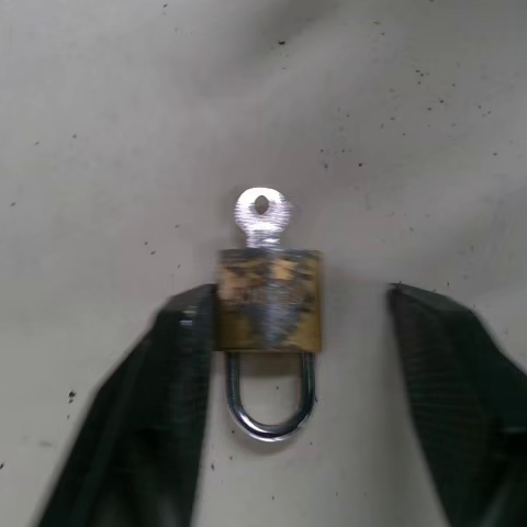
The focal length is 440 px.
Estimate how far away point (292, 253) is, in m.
0.101
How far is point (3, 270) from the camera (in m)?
0.097
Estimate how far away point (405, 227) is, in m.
0.098
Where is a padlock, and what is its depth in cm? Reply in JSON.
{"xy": [268, 291], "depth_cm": 8.9}
